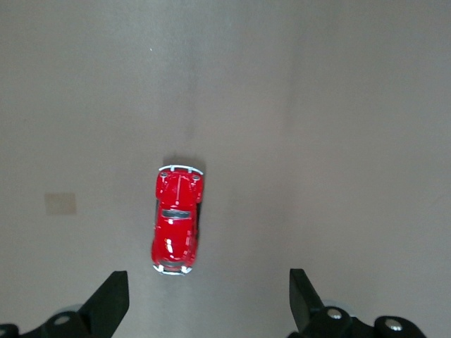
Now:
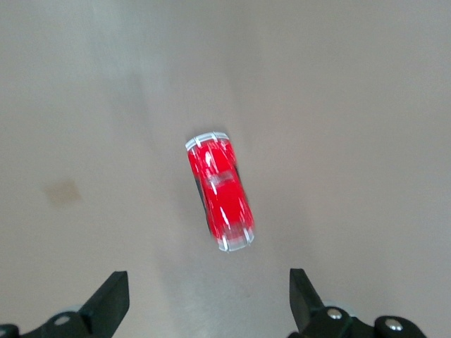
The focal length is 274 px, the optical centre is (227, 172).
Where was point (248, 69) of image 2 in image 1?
[278, 147]
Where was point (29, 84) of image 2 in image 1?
[64, 88]
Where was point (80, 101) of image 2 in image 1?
[107, 122]
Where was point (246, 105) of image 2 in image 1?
[263, 180]
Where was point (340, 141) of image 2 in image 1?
[337, 242]
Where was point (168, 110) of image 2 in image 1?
[188, 159]
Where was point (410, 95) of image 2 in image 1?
[420, 222]
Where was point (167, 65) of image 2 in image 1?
[203, 116]
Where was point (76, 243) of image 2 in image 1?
[56, 249]
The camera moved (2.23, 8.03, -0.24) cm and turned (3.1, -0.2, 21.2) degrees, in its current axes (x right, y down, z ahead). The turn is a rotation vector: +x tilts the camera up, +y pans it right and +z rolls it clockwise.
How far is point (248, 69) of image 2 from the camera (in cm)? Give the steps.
In image 1: (278, 147)
Lens distortion: small
With the camera's turn undone = (278, 147) rotated by (-3.1, 0.2, -21.2) degrees = (269, 145)
Shift in y = 145 - 69 = 76 px
Pixels from centre = 145 - 172 = -27 px
Depth = (focal length × move down - pixels from centre × move ahead) / shift = (274 × 8.03 - (-27) × (-0.24)) / 76 = (2200.22 - 6.48) / 76 = 2193.74 / 76 = 28.9 cm
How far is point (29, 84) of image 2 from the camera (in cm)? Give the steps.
In image 1: (64, 88)
Lens distortion: small
With the camera's turn undone = (64, 88) rotated by (-3.1, 0.2, -21.2) degrees = (50, 167)
Shift in y = 167 - 84 = 83 px
Pixels from centre = 167 - 172 = -5 px
Depth = (focal length × move down - pixels from centre × move ahead) / shift = (274 × 8.03 - (-5) × (-0.24)) / 83 = (2200.22 - 1.2) / 83 = 2199.02 / 83 = 26.5 cm
